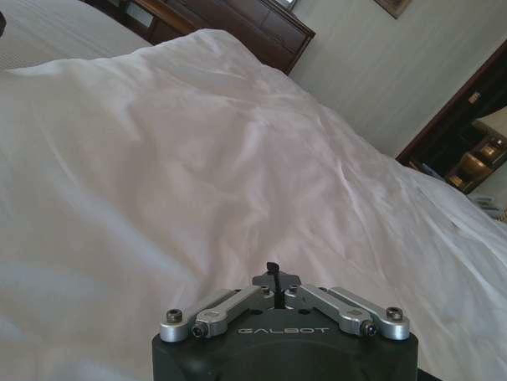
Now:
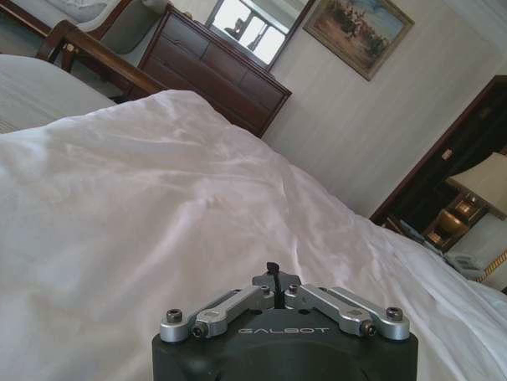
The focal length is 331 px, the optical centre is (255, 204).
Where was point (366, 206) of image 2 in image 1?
[389, 150]
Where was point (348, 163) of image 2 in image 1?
[370, 108]
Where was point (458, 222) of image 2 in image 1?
[481, 165]
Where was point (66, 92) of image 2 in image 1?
[108, 32]
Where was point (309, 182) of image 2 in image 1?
[339, 121]
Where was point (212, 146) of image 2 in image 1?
[254, 81]
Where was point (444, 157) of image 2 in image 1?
[471, 100]
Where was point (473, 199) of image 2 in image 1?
[500, 142]
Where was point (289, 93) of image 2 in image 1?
[313, 34]
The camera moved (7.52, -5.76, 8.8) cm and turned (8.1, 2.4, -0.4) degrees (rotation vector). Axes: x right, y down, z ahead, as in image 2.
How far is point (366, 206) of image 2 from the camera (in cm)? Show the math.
In image 1: (389, 150)
Lens distortion: small
Corrected for the turn = (389, 150) rotated by (-8.1, -2.4, 0.4) degrees = (372, 199)
Shift in y = 199 − 206 = -7 px, too small to triangulate
Estimated depth ≈ 361.6 cm
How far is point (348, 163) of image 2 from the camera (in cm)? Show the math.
In image 1: (370, 108)
Lens distortion: small
Corrected for the turn = (370, 108) rotated by (-8.1, -2.4, 0.4) degrees = (352, 159)
Shift in x = 352 − 348 = 4 px, too small to triangulate
Estimated depth ≈ 344.5 cm
